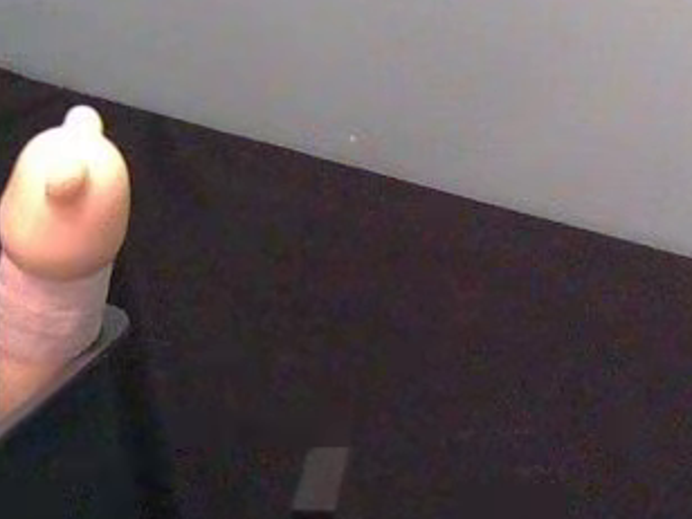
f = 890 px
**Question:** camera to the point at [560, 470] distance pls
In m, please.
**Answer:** 0.291 m

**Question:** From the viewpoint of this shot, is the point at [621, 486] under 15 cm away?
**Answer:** nope

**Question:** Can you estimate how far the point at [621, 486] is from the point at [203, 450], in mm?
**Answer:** 137 mm

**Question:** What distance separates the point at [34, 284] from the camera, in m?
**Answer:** 0.135 m

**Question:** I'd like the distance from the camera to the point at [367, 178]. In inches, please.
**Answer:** 17.2 in

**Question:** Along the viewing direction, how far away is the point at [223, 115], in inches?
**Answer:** 19.3 in

